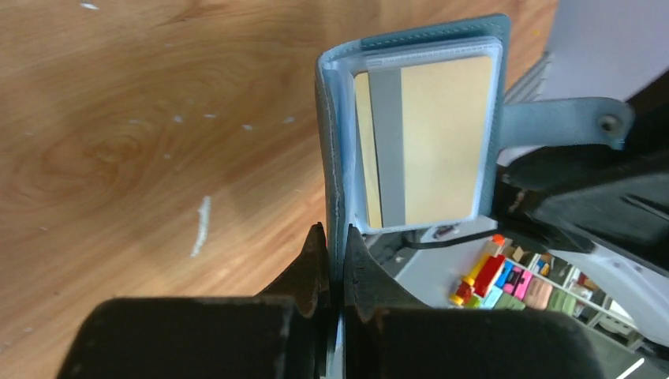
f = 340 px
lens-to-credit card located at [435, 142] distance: 140 mm
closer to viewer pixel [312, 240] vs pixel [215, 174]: pixel [312, 240]
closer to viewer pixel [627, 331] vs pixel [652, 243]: pixel [652, 243]
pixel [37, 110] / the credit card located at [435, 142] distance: 137 mm
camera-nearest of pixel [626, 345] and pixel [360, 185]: pixel [360, 185]
